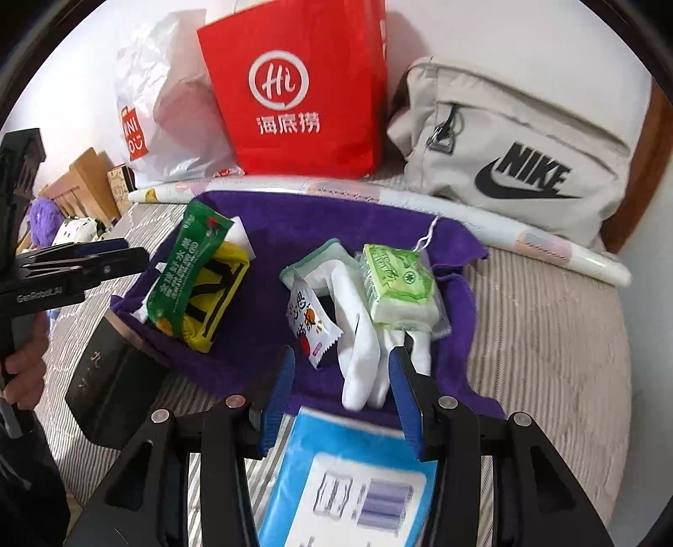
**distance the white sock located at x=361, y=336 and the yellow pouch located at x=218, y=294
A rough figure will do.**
137 millimetres

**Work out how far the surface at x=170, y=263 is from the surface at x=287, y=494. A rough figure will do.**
211 millimetres

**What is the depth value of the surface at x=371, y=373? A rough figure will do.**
163 millimetres

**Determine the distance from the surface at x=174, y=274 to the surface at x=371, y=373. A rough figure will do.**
190 millimetres

